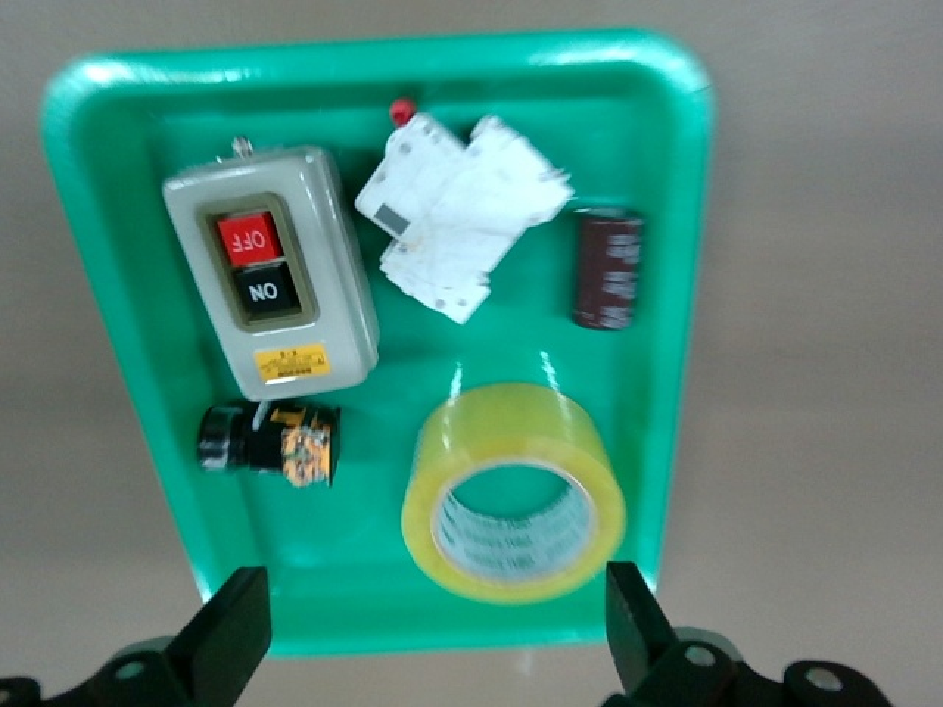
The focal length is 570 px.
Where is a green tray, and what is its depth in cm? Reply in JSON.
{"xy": [613, 102], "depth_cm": 24.1}
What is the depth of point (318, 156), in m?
0.219
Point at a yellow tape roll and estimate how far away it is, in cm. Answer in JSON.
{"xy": [486, 558], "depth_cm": 31.6}
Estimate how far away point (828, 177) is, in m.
0.260
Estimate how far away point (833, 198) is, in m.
0.264
